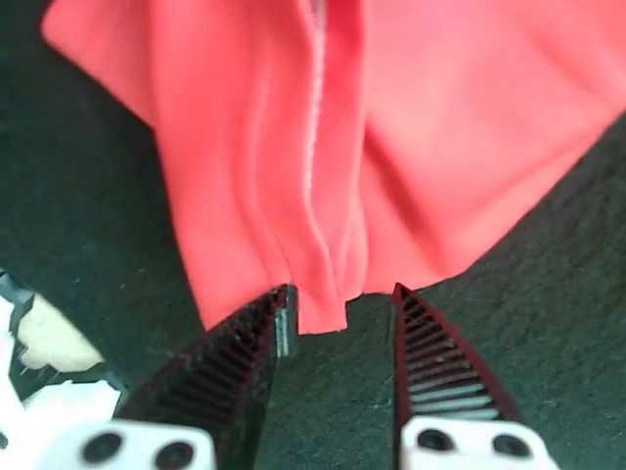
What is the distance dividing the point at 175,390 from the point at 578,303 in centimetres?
16.1

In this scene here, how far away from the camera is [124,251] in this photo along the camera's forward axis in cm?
18.2

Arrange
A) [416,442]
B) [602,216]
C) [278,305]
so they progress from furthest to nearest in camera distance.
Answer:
[602,216] > [278,305] > [416,442]

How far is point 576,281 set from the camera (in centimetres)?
17.4

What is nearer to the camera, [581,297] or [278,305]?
[278,305]

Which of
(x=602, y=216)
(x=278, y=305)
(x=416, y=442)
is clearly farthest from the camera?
(x=602, y=216)

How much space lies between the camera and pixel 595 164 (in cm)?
15.6

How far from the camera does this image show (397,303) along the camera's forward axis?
4.80 inches

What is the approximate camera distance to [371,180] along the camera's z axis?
154mm

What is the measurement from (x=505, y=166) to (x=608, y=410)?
135mm

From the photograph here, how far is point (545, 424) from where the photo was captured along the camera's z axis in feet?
0.67

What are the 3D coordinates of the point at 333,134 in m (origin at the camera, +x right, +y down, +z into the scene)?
(0.008, -0.031, 0.146)

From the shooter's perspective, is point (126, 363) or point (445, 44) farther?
point (126, 363)

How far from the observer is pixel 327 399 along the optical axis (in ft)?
0.67

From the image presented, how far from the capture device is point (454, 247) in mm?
159

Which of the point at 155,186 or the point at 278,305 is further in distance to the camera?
the point at 155,186

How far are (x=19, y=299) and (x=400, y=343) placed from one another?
0.539ft

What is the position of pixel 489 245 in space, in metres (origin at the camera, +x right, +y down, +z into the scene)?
(0.067, 0.006, 0.164)

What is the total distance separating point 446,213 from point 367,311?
5.4 cm

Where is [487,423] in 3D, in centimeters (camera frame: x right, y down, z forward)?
(3.2, 3.5, 7.9)

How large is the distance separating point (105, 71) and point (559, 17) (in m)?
0.15

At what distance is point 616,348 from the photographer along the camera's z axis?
0.611 feet

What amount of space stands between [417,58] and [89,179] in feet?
0.41
